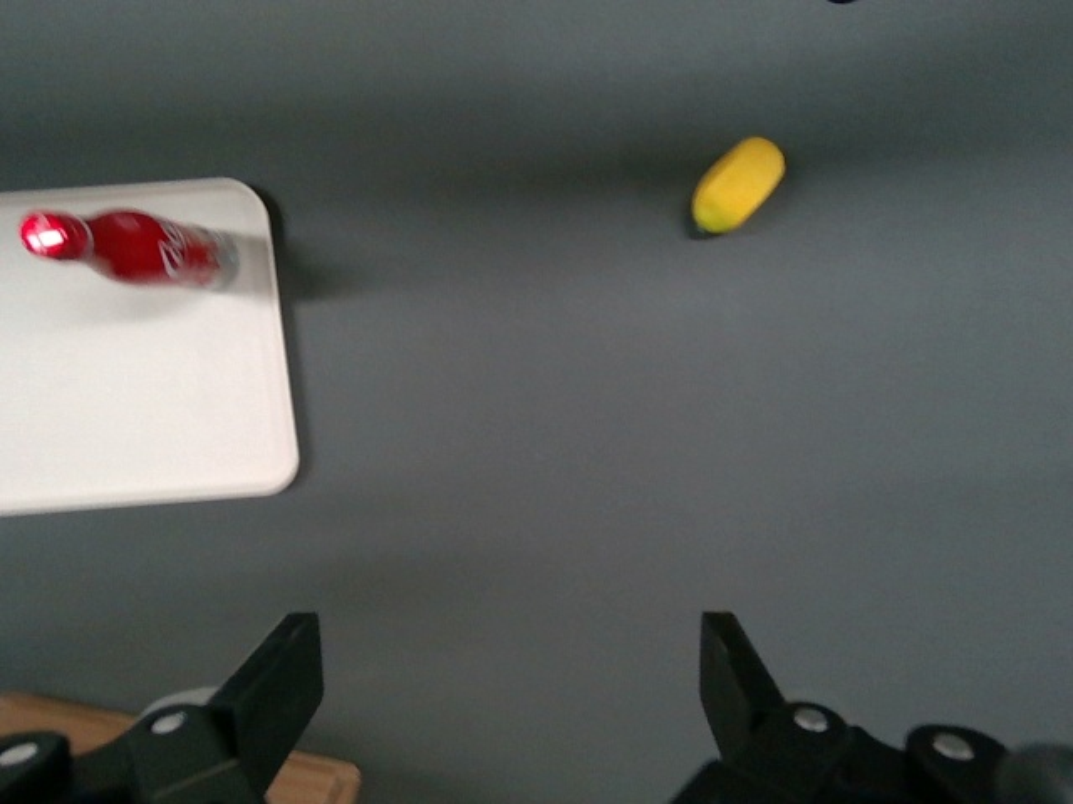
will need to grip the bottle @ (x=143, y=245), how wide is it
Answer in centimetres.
Somewhere near 4.6 cm.
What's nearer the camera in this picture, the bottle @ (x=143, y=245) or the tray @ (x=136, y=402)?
The bottle is closer to the camera.
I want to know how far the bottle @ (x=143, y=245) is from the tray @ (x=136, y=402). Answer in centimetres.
That's roughly 20.0 cm.
